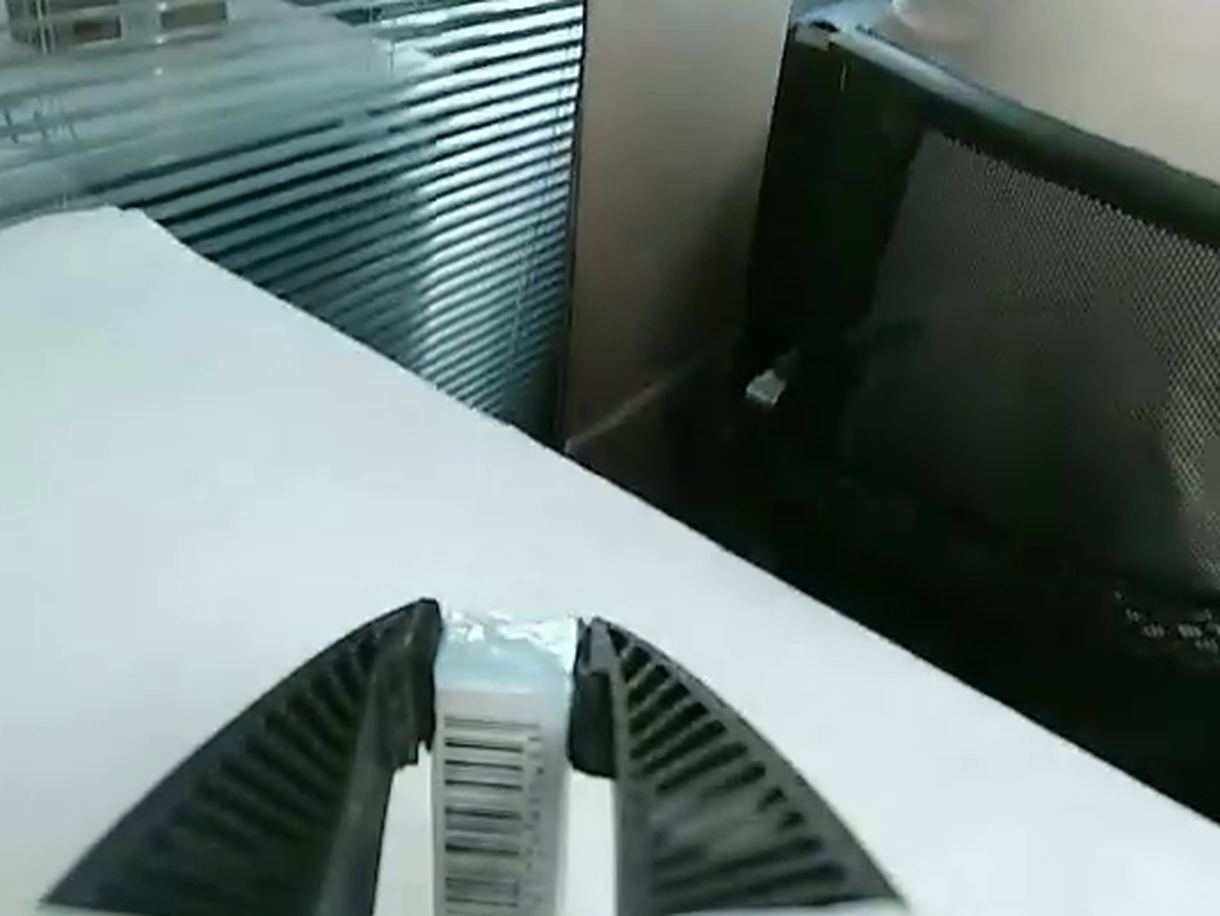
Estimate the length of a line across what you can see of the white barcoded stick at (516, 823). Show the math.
Actual size ≈ 1.7 cm
Edge pixels: (433, 821), (565, 825)
Size in pixels = √((565 - 433)² + (825 - 821)²) = 132 px
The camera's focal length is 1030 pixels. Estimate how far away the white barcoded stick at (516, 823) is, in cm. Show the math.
Depth = focal length · actual size / size in pixels = 1030 · 1.7 / 132 = 13.3 cm
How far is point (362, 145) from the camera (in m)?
0.945
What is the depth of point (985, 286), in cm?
69.1
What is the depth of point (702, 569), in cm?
51.0
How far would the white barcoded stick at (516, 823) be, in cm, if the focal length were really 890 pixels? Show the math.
Depth = focal length · actual size / size in pixels = 890 · 1.7 / 132 = 11.5 cm
